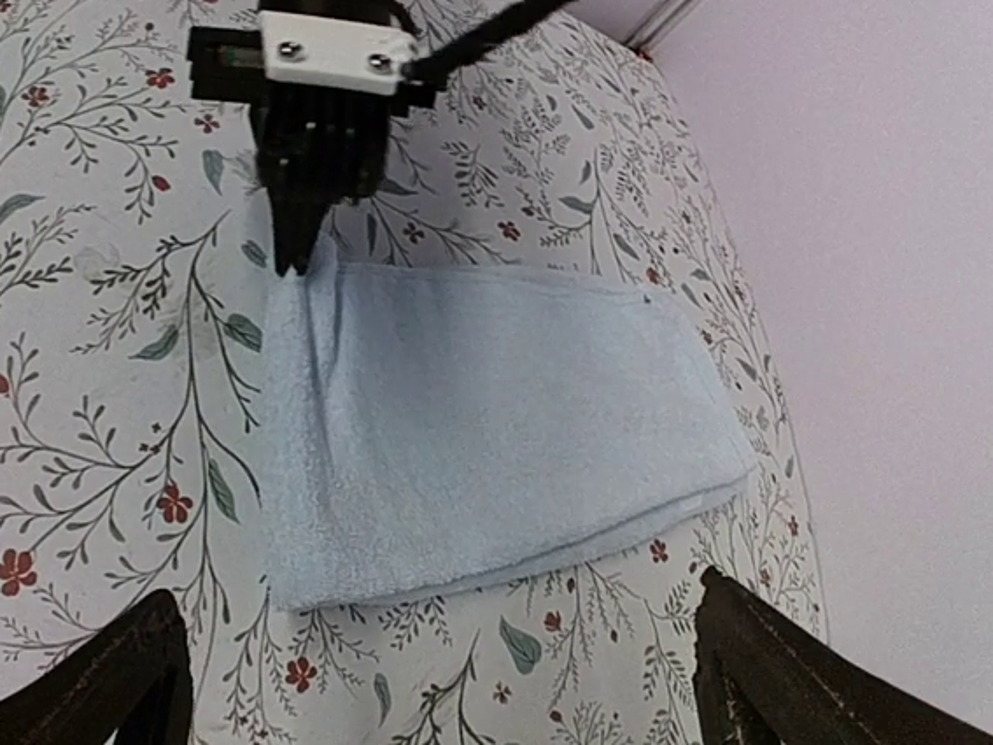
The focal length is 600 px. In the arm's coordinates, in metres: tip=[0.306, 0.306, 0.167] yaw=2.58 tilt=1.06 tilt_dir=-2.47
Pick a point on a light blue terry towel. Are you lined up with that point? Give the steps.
Light blue terry towel: at (477, 428)
Going straight down, the gripper lands at: (244, 624)
Error right in the picture ≈ 0.114 m
Error up in the picture ≈ 0.105 m
Picture right, in the arm's axes = (cos(yaw), sin(yaw)) = (cos(2.58), sin(2.58)) = (-0.846, 0.533)
Picture up, in the arm's axes = (-sin(yaw), cos(yaw)) = (-0.533, -0.846)
Move = error right × picture right + error up × picture up = 0.114 × (-0.846, 0.533) + 0.105 × (-0.533, -0.846) = (-0.152, -0.028) m
New position = tip + move = (0.306, 0.306) + (-0.152, -0.028) = (0.154, 0.278) m
Distance to move = √((-0.152)² + (-0.028)²) = 0.155 m
Lined up (within 0.02 m)? 0.155 ≥ 0.02, so no
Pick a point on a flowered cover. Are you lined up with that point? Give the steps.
Flowered cover: at (72, 218)
Going straight down, the gripper lands at: (244, 624)
Error right in the picture ≈ -0.110 m
Error up in the picture ≈ 0.171 m
Picture right, in the arm's axes = (cos(yaw), sin(yaw)) = (cos(2.58), sin(2.58)) = (-0.846, 0.533)
Picture up, in the arm's axes = (-sin(yaw), cos(yaw)) = (-0.533, -0.846)
Move = error right × picture right + error up × picture up = -0.110 × (-0.846, 0.533) + 0.171 × (-0.533, -0.846) = (0.002, -0.203) m
New position = tip + move = (0.306, 0.306) + (0.002, -0.203) = (0.308, 0.103) m
Distance to move = √(0.002² + (-0.203)²) = 0.203 m
Lined up (within 0.02 m)? 0.203 ≥ 0.02, so no
